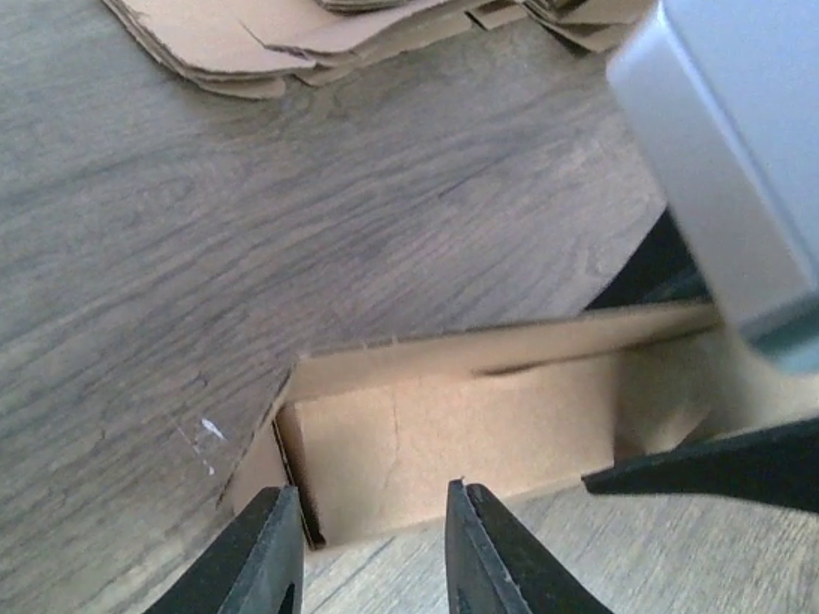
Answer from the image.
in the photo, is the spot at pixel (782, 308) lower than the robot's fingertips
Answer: no
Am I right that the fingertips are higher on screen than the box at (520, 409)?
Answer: no
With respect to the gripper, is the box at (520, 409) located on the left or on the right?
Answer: right
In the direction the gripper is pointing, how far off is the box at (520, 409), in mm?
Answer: 41
